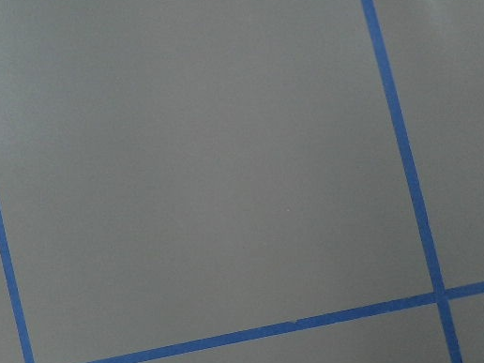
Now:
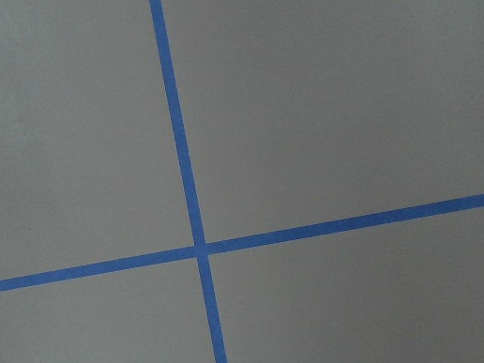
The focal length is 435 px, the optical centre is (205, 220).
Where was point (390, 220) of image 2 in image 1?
[185, 350]
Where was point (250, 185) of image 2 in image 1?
[72, 321]
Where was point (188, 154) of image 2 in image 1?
[20, 295]
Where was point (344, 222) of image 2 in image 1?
[149, 352]
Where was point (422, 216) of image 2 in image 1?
[211, 346]
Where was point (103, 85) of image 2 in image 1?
out of view
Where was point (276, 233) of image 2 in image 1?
[94, 361]
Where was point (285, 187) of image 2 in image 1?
[100, 322]
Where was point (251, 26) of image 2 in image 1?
[66, 188]
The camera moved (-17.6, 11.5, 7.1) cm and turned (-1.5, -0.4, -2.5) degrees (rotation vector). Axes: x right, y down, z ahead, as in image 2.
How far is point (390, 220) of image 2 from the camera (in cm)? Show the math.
Same point in image 1: (185, 350)
Lens distortion: small
With the camera's turn undone = (185, 350) rotated by (1.5, 0.4, 2.5) degrees = (183, 337)
Shift in x = 183 - 390 = -207 px
Pixels from centre = 183 - 205 = -22 px
Depth = (focal length * move right - pixels from centre * move ahead) / shift = (435 * (-17.6) - (-22) * 7.1) / (-207) = (-7656 - (-156.2)) / (-207) = -7499.8 / (-207) = 36.2 cm
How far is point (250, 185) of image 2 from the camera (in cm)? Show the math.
Same point in image 1: (72, 321)
Lens distortion: small
With the camera's turn undone = (72, 321) rotated by (1.5, 0.4, 2.5) degrees = (72, 303)
Shift in x = 72 - 250 = -178 px
Pixels from centre = 72 - 205 = -133 px
Depth = (focal length * move right - pixels from centre * move ahead) / shift = (435 * (-17.6) - (-133) * 7.1) / (-178) = (-7656 - (-944.3)) / (-178) = -6711.7 / (-178) = 37.7 cm
